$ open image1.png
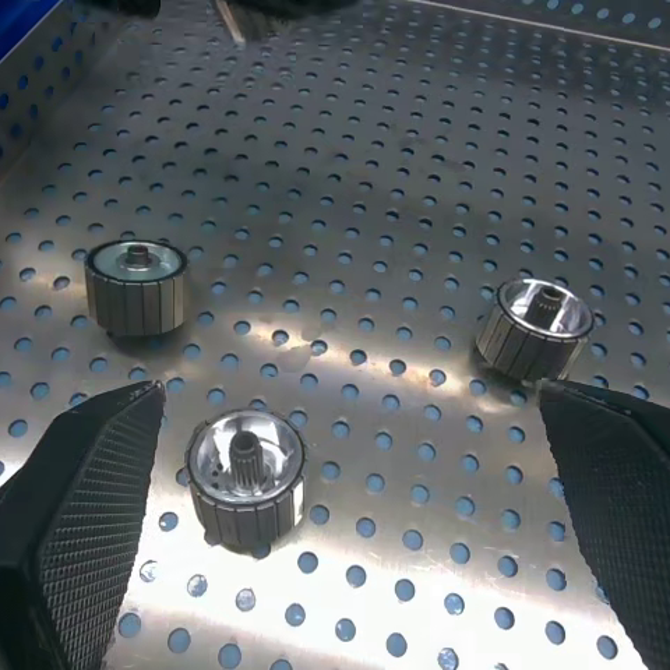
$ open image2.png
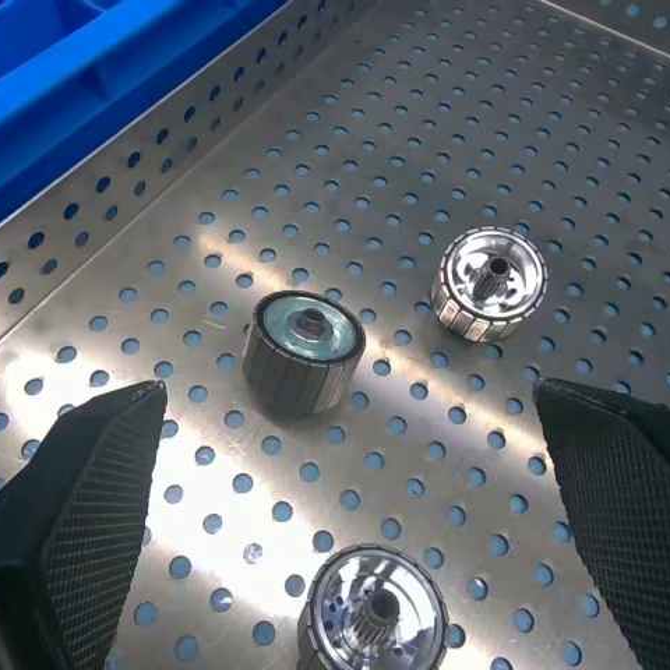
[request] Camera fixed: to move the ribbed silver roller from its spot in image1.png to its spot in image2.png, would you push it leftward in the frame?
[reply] no
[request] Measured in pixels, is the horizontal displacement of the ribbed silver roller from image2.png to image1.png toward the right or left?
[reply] left
